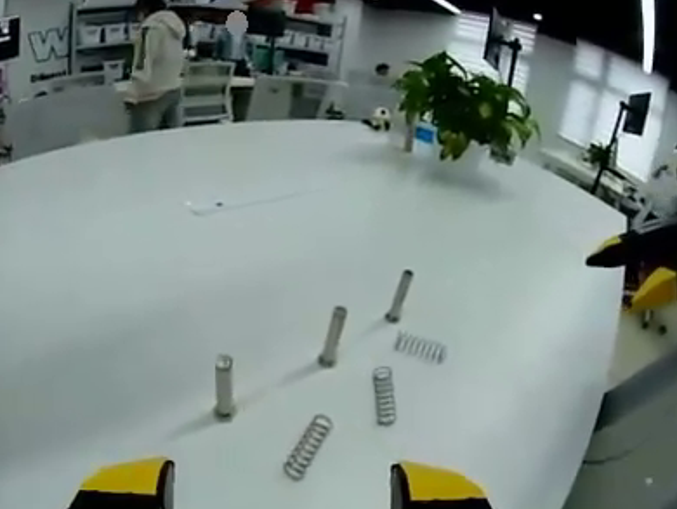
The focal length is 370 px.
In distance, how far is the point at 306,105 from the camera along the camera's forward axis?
1960mm

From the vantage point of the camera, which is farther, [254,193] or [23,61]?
[23,61]

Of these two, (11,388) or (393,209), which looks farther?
(393,209)

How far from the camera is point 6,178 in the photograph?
57.6 cm

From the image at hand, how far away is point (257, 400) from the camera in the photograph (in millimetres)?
262

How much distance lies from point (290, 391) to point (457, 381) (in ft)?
0.521

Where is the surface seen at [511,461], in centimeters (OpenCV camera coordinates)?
(15.2, 16.5, 24.7)

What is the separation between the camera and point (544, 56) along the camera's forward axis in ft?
14.542

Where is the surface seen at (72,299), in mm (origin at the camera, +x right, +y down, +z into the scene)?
(-278, 41, 309)

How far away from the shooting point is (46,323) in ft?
0.886

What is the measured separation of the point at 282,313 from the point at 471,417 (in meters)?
0.207

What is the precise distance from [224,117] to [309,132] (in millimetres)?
2116

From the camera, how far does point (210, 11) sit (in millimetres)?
4456

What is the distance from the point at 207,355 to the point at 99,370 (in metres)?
0.096

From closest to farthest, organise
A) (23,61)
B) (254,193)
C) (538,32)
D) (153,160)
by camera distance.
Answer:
1. (254,193)
2. (153,160)
3. (23,61)
4. (538,32)

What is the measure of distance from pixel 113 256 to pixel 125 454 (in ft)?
0.898

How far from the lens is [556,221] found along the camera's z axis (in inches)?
35.28

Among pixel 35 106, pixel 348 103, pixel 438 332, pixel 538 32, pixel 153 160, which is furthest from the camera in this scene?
pixel 538 32

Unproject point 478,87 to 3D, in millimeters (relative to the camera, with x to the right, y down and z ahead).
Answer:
(352, -414, 795)

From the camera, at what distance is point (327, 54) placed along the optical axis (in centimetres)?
614.5

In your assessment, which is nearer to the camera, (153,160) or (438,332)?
(438,332)

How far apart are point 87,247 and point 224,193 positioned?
0.258 m

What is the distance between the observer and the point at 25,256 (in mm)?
353
